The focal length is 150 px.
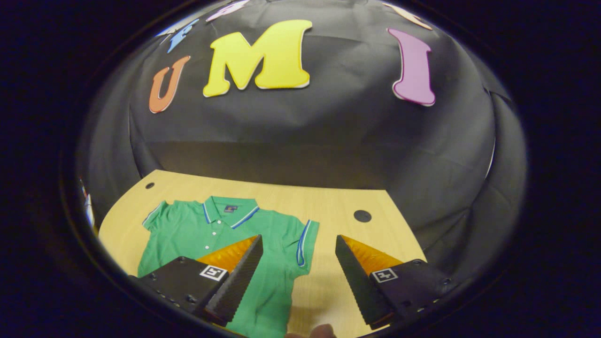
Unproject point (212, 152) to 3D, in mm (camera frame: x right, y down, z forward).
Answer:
(-302, -77, 443)

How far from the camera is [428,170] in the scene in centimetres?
36.3

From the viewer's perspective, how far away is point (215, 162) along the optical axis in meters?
0.468

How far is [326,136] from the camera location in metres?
0.382

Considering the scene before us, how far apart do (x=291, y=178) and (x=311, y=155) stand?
121 millimetres

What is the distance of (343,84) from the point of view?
0.294 m

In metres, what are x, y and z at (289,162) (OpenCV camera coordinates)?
(-0.035, -0.035, 0.449)

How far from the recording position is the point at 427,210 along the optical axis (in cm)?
38.7

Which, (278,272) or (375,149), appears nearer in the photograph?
(278,272)

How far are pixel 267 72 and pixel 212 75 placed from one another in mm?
197

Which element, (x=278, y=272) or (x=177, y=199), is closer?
(x=278, y=272)

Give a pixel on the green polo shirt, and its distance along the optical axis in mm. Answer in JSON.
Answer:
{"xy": [220, 234], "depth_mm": 289}

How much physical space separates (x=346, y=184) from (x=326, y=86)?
1.169 feet

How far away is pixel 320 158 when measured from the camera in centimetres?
43.2

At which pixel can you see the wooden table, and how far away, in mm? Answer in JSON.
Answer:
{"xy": [338, 206], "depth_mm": 427}

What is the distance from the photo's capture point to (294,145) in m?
0.408

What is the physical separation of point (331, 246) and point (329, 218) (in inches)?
3.81

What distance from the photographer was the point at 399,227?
33.0cm

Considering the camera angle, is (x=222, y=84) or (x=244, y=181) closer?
(x=222, y=84)
